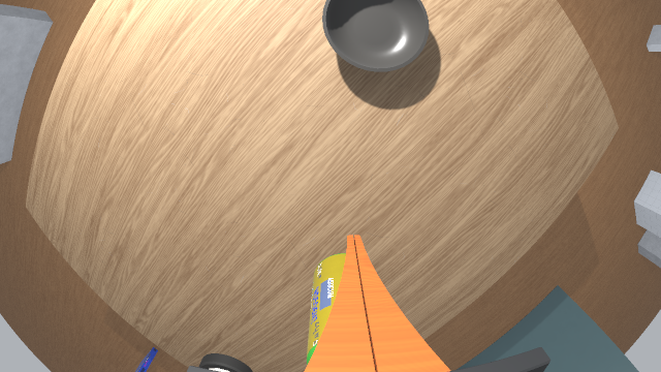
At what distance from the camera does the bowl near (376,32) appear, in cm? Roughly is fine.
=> Approx. 22 cm
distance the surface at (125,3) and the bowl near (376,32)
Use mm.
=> Approx. 282 mm
